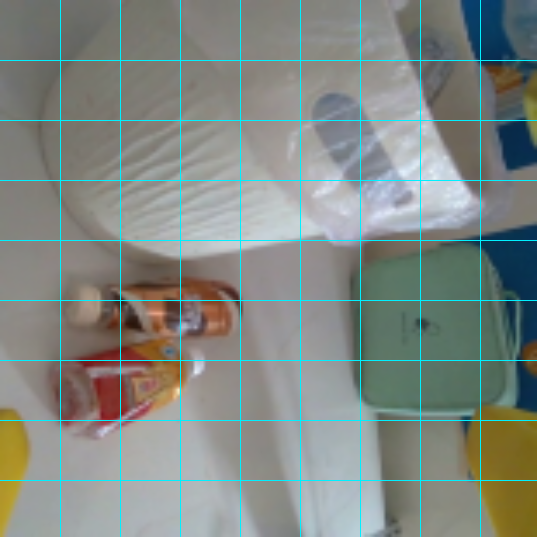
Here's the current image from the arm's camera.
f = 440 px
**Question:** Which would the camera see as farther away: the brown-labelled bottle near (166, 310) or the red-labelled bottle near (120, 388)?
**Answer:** The brown-labelled bottle

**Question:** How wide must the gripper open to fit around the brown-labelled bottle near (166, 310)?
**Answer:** 5.0 cm

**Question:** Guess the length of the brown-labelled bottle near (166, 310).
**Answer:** 16.5 cm

